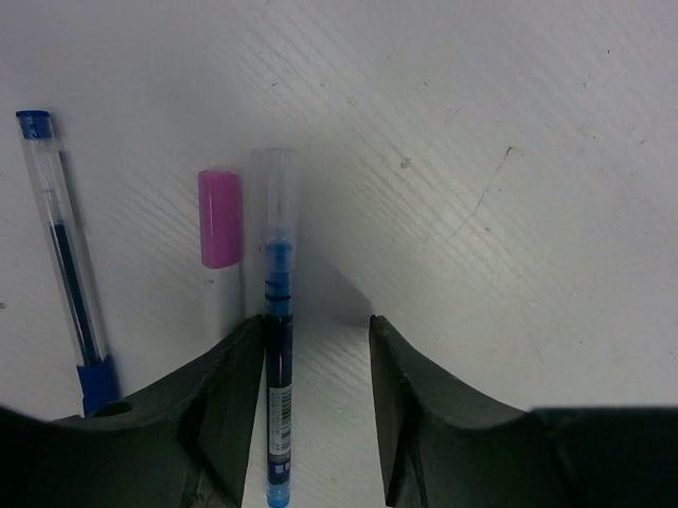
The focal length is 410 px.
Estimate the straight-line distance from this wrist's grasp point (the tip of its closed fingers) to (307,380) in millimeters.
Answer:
26

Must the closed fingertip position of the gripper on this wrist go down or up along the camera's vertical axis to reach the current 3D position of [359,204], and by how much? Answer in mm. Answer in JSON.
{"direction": "up", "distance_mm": 42}

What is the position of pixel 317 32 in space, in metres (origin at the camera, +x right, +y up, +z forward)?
(-0.009, 0.069, 0.126)

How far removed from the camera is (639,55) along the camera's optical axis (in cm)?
13.6

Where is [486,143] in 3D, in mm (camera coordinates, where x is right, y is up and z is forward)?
(48, 39, 140)

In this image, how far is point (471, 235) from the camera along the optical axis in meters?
0.148

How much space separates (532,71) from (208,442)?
14.3 centimetres

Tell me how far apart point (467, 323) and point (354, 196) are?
0.066 meters

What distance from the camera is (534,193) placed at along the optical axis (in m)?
0.146

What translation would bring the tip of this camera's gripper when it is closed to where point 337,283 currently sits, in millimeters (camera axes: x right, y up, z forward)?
(5, 15, 1)

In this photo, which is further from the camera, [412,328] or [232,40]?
[412,328]

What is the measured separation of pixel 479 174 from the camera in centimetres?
14.3

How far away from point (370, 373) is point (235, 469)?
0.067 metres

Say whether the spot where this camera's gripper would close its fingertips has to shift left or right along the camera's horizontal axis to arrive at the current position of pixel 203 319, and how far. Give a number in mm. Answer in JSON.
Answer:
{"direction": "left", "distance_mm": 43}

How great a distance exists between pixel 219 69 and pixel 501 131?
0.094 metres

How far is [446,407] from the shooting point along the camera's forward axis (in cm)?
7.4

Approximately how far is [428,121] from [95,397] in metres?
0.151

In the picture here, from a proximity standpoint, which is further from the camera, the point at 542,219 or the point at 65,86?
the point at 542,219

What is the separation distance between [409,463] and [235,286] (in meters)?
0.087

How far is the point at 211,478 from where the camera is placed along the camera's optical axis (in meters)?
0.085

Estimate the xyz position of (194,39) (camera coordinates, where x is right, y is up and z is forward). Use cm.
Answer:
(-4.6, 6.6, 12.4)

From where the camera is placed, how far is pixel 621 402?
0.175 m

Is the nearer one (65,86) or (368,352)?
(65,86)

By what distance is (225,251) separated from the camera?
0.445 ft

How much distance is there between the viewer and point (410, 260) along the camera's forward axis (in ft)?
0.489
